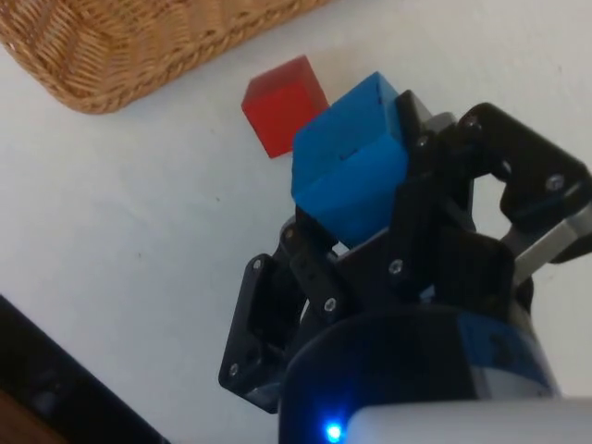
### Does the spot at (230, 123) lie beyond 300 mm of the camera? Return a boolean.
true

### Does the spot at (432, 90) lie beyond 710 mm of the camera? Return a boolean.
false

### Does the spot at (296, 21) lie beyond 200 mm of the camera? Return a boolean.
true

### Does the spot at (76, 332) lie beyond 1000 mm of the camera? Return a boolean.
false

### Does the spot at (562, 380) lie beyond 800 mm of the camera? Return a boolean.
false

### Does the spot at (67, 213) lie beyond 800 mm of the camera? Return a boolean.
false

